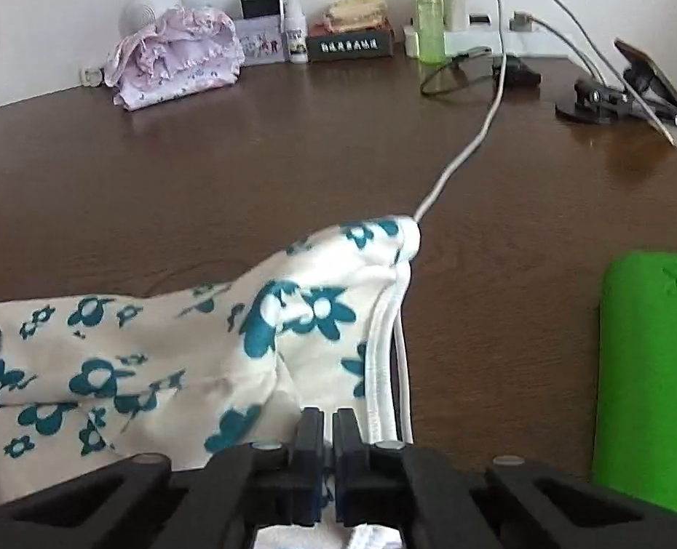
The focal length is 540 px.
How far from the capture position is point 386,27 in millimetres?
657

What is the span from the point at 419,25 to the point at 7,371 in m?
0.58

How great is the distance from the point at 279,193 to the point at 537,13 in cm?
56.1

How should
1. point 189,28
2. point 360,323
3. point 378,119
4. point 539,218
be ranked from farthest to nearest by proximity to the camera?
point 189,28
point 378,119
point 539,218
point 360,323

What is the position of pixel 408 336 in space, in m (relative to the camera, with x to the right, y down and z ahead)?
(0.031, 0.027, 0.236)

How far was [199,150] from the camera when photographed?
44.6 centimetres

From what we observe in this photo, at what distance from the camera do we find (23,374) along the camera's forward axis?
0.682 ft

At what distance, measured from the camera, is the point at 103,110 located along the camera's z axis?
2.045ft

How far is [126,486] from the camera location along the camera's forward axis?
7.4 cm

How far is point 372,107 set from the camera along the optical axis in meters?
0.49

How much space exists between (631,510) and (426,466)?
3.5 cm

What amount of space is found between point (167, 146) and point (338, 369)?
37.1 cm

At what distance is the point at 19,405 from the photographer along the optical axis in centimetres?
19.8

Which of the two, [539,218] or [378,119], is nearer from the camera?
[539,218]

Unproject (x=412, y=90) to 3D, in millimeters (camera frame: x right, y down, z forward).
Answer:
(74, -185, 524)

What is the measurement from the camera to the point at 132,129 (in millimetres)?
527

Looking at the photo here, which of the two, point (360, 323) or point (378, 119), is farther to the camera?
point (378, 119)

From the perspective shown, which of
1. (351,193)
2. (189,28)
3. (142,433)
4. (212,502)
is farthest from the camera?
(189,28)

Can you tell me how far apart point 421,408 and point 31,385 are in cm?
16.2

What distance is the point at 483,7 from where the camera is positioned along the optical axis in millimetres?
686

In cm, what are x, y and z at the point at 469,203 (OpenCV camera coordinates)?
(8.0, -4.3, 32.6)

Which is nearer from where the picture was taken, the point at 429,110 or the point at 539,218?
the point at 539,218

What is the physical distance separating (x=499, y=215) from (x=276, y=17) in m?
0.49
